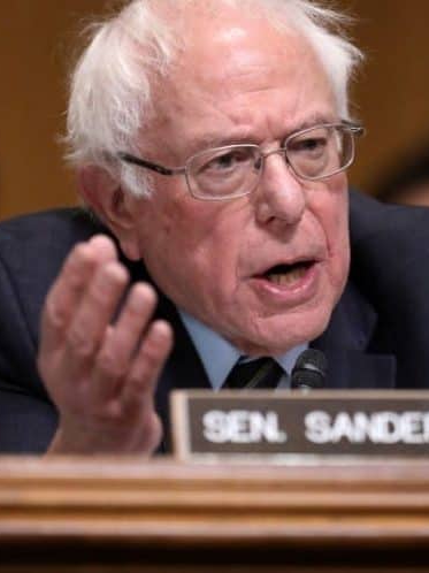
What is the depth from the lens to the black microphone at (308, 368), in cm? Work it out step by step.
Edge pixels: (309, 347), (309, 389)
Real size across the line of sight ≈ 2.8 cm
Size in the image = 389 - 347 = 42 px
Focal length ≈ 5610 px
Depth = focal length * real size / size in the image = 5610 * 2.8 / 42 = 374.0 cm
